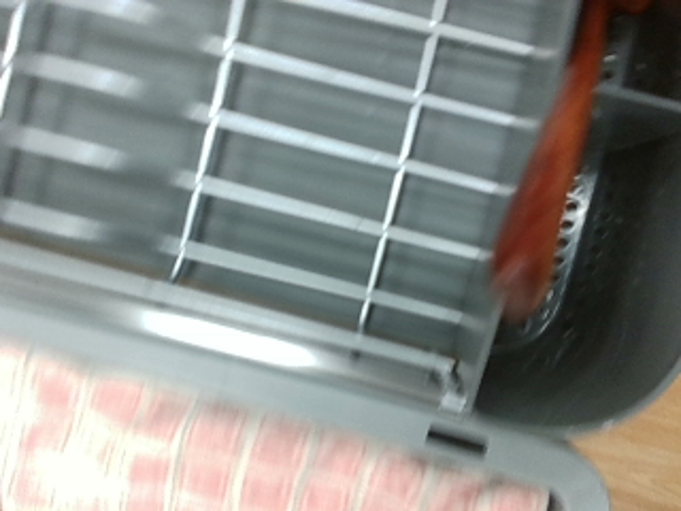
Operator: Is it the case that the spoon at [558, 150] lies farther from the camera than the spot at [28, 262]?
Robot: No
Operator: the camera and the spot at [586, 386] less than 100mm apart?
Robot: No
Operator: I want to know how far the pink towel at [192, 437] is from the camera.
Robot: 235mm
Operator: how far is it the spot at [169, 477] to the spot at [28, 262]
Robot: 100mm
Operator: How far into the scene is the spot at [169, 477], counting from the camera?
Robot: 241mm
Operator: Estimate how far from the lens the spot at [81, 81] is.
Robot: 304mm
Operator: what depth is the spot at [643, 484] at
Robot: 339mm
